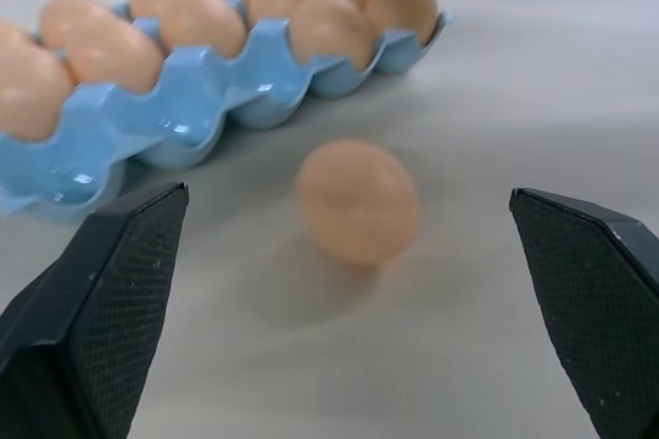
<question>What gripper opening do I need for the egg at <356, 193>?</question>
<answer>4.1 cm</answer>
